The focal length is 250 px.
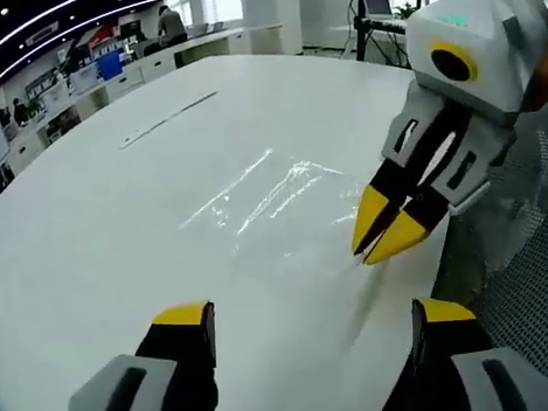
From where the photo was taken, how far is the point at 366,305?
0.585 feet

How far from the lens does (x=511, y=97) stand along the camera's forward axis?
0.069 metres

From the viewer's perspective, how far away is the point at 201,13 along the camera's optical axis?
460.6 centimetres

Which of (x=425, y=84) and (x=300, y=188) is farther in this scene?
(x=300, y=188)

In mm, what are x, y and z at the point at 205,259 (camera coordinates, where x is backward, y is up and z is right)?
(-235, -54, -69)

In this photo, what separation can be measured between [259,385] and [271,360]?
23mm

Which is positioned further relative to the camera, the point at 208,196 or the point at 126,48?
the point at 126,48

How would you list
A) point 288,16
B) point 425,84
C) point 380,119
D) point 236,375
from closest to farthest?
point 425,84
point 236,375
point 380,119
point 288,16

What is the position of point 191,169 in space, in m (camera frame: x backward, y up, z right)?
(-0.352, 0.051, -0.124)

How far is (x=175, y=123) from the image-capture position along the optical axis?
49.7 cm

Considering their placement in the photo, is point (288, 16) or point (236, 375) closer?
point (236, 375)

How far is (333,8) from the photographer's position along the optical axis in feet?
11.534

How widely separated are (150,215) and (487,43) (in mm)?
353

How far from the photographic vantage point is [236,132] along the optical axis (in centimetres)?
41.4

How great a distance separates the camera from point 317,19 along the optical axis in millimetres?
3834

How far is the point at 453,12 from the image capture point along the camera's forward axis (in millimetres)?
66

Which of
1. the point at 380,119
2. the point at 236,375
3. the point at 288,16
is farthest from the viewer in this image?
the point at 288,16

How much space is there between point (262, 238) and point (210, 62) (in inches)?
41.88

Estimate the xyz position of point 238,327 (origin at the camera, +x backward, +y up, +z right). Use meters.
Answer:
(-0.183, -0.099, -0.031)

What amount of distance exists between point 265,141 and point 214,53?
3.020m

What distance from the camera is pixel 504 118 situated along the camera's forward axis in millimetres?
86

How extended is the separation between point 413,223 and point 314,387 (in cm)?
13.3

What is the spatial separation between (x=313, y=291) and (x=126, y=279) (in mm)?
196
